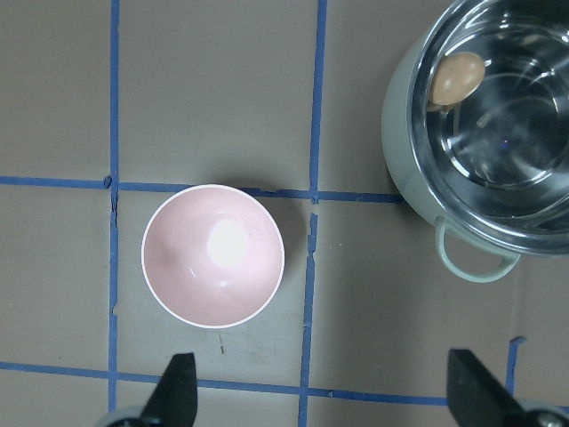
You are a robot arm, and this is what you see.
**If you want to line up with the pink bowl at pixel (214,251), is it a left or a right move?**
left

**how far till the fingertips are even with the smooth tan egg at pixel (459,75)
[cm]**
Around 23.9cm to go.

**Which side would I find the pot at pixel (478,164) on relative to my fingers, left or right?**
I'd say right.

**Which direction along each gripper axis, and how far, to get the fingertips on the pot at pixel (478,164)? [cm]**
Move the gripper 18.1cm right, 8.1cm up and 26.4cm forward.

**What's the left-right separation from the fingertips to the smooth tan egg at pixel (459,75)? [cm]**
Around 14.8cm right.

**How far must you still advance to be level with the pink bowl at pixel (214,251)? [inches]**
12.6in ahead.

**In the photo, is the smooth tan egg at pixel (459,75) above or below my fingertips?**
In the photo, the smooth tan egg at pixel (459,75) is above the fingertips.

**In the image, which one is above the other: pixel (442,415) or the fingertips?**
The fingertips appear above pixel (442,415) in the image.

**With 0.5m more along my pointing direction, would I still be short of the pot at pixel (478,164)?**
no

